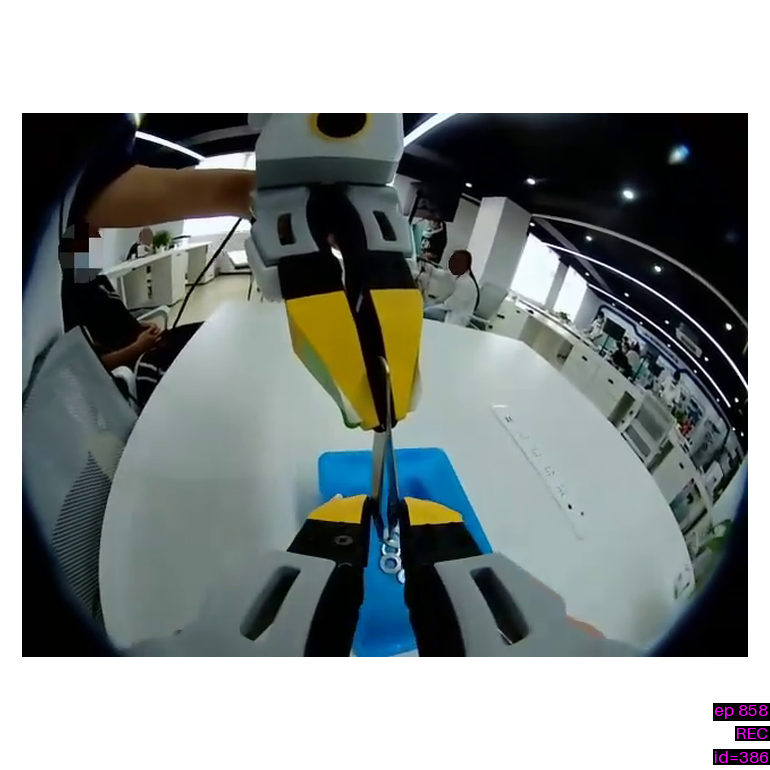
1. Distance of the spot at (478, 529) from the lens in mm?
about 164 mm
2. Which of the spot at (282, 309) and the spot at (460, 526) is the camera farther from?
the spot at (282, 309)
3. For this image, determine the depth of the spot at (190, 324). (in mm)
about 728 mm
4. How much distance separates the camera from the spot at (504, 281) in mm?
about 3561 mm
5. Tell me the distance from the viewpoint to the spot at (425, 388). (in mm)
about 417 mm
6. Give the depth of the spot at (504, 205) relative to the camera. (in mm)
about 2673 mm
